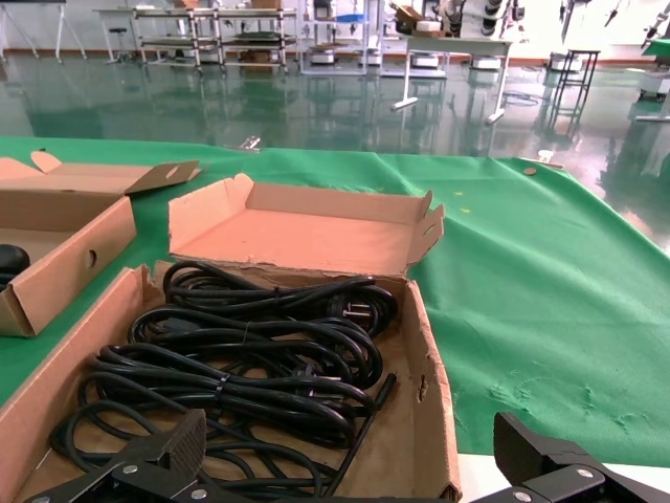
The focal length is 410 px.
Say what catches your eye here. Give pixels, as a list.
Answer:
- cords [251, 355]

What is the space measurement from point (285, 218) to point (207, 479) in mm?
332

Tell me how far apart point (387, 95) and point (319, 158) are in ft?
10.763

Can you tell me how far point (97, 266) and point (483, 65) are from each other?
179.48 inches

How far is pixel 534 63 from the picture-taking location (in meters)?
4.039

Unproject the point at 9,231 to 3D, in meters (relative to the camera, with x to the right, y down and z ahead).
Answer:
(-0.390, -0.026, 0.484)

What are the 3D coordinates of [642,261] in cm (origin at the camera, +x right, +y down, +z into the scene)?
(33.5, 0.9, 44.5)

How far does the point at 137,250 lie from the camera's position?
17.80 inches

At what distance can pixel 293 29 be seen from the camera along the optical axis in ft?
14.552

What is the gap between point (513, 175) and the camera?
649 mm

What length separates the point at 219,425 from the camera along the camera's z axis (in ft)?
0.865

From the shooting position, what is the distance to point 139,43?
15.284 ft

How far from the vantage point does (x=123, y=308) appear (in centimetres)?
33.2

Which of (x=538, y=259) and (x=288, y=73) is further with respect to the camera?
(x=288, y=73)

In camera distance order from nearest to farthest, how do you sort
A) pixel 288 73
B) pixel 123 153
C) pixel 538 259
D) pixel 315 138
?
pixel 538 259 < pixel 123 153 < pixel 315 138 < pixel 288 73

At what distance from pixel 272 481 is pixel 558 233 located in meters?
0.434

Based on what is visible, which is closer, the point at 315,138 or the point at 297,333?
the point at 297,333

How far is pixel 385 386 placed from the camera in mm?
288
